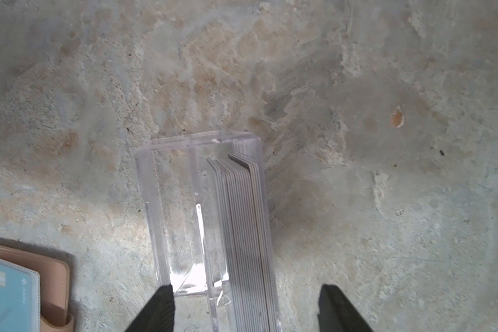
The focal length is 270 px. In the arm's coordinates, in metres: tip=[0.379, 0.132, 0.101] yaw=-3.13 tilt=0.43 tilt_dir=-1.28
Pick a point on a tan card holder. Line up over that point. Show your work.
Tan card holder: pixel (58, 321)
Spot straight below the gripper: (254, 270)
Error right in the picture ≈ -0.158 m
Error up in the picture ≈ -0.084 m
Picture right, in the arm's axes = (cos(yaw), sin(yaw)) = (cos(-3.13), sin(-3.13)) = (-1.000, -0.012)
Picture up, in the arm's axes = (-sin(yaw), cos(yaw)) = (0.012, -1.000)
Move = error right * picture right + error up * picture up = -0.158 * (-1.000, -0.012) + (-0.084) * (0.012, -1.000) = (0.157, 0.086) m
Goal = tip + move = (0.379, 0.132) + (0.157, 0.086) = (0.536, 0.218) m
Distance to move = sqrt(0.157^2 + 0.086^2) = 0.179 m
Lined up before moving (within 0.02 m)? 0.179 >= 0.02, so no
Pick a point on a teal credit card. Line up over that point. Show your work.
Teal credit card: pixel (10, 320)
Spot straight below the gripper: (254, 270)
Error right in the picture ≈ -0.195 m
Error up in the picture ≈ -0.084 m
Picture right, in the arm's axes = (cos(yaw), sin(yaw)) = (cos(-3.13), sin(-3.13)) = (-1.000, -0.012)
Picture up, in the arm's axes = (-sin(yaw), cos(yaw)) = (0.012, -1.000)
Move = error right * picture right + error up * picture up = -0.195 * (-1.000, -0.012) + (-0.084) * (0.012, -1.000) = (0.194, 0.086) m
Goal = tip + move = (0.379, 0.132) + (0.194, 0.086) = (0.573, 0.218) m
Distance to move = sqrt(0.194^2 + 0.086^2) = 0.212 m
Lined up before moving (within 0.02 m)? 0.212 >= 0.02, so no
